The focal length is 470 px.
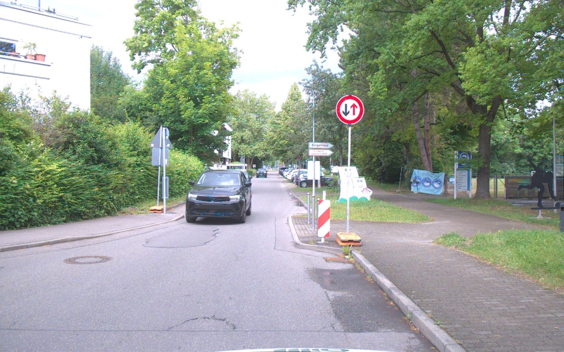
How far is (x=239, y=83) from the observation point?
38628 mm

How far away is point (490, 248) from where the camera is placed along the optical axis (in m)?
8.27

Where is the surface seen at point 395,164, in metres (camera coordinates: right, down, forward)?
(10.97, -0.86, 47.64)

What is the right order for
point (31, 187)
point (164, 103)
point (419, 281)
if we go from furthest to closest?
1. point (164, 103)
2. point (31, 187)
3. point (419, 281)

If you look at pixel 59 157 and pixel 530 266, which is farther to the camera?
pixel 59 157

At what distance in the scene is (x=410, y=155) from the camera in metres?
42.9

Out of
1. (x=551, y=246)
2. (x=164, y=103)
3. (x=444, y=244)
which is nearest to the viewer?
(x=551, y=246)

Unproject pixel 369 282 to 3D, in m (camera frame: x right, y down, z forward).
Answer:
(1.20, 1.52, 6.92)

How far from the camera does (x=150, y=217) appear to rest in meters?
15.4

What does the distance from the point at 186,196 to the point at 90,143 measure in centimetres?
954

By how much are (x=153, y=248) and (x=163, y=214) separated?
21.6 feet

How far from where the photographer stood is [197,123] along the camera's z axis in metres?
31.1

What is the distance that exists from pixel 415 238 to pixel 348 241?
2.53 m

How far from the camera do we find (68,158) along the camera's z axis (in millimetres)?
13851

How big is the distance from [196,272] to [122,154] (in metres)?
9.88

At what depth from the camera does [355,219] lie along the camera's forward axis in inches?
642

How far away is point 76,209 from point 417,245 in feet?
31.0

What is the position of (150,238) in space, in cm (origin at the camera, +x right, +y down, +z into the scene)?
(-319, 146, 1109)

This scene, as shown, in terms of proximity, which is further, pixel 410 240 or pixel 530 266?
pixel 410 240

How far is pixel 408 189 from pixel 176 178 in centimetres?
2298

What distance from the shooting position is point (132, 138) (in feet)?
58.9

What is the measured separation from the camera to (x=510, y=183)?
34.7 meters

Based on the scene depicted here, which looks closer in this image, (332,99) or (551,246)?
(551,246)
